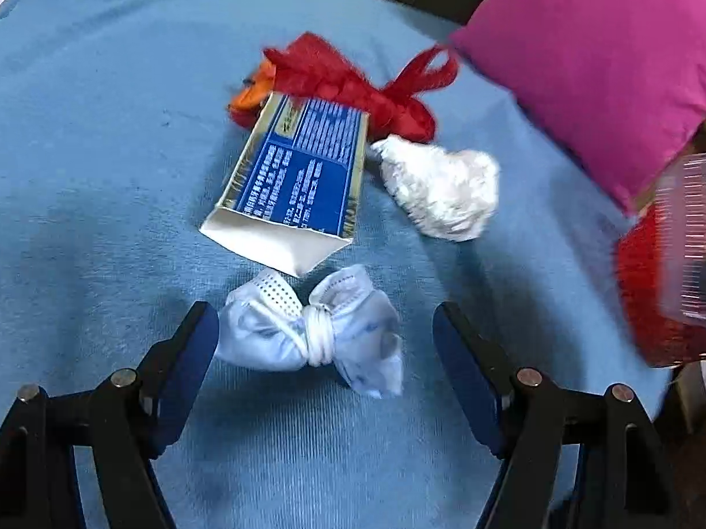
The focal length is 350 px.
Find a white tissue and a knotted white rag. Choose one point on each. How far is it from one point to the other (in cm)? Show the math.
White tissue: pixel (450, 194), depth ~ 18.0 cm
Knotted white rag: pixel (347, 323), depth ~ 13.3 cm
Offset across the image ~ 7.9 cm
Depth offset = 18.0 - 13.3 = 4.7 cm
Distance = sqrt(offset across the image**2 + depth offset**2) = sqrt(7.9**2 + 4.7**2) = 9.2 cm
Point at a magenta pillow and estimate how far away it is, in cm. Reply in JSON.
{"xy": [587, 9], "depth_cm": 28.9}
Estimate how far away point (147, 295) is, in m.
0.141
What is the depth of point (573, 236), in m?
0.275
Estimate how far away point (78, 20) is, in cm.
26.2
